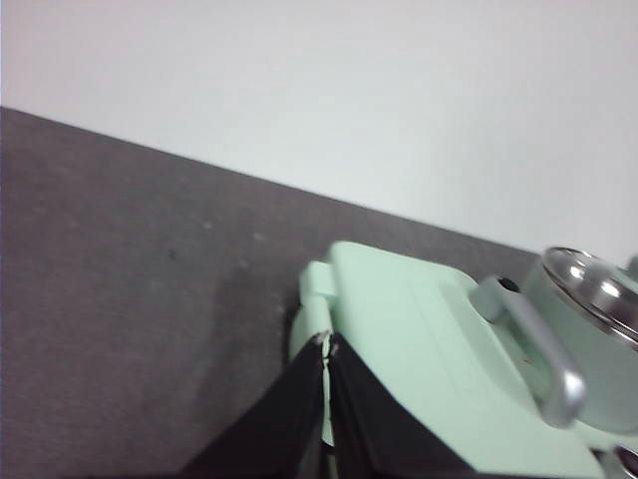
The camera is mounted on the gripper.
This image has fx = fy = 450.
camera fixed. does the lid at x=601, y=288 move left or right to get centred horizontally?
left
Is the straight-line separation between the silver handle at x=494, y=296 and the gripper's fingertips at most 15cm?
no
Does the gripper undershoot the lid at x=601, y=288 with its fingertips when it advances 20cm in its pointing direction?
yes
